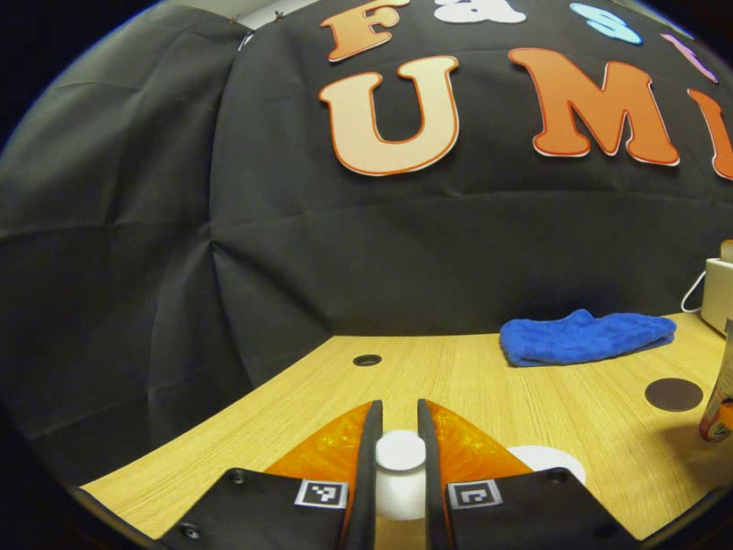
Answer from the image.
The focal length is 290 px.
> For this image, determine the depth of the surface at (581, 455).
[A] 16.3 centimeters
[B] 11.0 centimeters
[A]
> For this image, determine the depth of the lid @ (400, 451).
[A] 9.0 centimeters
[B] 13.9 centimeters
[A]
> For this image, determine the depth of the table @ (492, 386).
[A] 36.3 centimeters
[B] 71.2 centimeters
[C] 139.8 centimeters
[A]
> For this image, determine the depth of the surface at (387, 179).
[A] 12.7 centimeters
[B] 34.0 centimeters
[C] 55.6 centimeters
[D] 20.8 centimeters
[C]
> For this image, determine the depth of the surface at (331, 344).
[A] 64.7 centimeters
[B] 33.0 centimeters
[A]
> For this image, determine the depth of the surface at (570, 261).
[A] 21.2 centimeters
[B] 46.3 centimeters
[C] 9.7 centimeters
[B]
